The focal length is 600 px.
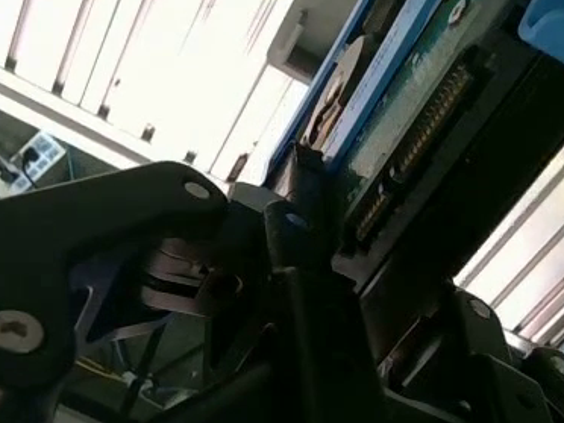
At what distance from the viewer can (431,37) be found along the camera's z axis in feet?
0.427

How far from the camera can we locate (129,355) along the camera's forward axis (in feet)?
4.806

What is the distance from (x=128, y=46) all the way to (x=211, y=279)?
0.418 metres

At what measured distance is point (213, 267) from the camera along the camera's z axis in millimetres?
112

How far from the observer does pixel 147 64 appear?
1.624 feet

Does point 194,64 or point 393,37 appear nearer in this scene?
point 393,37

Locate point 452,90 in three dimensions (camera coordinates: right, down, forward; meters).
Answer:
(0.031, -0.022, 0.108)

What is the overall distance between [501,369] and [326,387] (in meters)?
0.038

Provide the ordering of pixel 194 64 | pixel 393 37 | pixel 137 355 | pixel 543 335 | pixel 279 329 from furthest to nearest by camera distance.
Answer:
1. pixel 137 355
2. pixel 543 335
3. pixel 194 64
4. pixel 393 37
5. pixel 279 329

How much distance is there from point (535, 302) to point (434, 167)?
513 millimetres

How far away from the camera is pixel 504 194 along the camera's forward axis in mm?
111

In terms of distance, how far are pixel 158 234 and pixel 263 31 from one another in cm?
39.9

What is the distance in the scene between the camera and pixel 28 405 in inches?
2.58

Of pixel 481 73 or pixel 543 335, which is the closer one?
pixel 481 73

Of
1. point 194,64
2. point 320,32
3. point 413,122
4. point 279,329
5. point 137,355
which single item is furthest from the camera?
point 137,355

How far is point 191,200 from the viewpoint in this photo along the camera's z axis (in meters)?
0.108

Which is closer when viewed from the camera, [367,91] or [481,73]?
[481,73]

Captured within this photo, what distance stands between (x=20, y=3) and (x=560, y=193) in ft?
1.529

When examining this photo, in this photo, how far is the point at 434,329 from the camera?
122 millimetres

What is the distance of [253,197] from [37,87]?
1.449 ft

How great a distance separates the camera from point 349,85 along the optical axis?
0.177 meters

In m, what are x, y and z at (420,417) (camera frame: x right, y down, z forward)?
(0.021, 0.031, 0.088)

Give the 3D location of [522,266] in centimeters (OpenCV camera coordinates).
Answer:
(22.5, 5.1, 54.9)
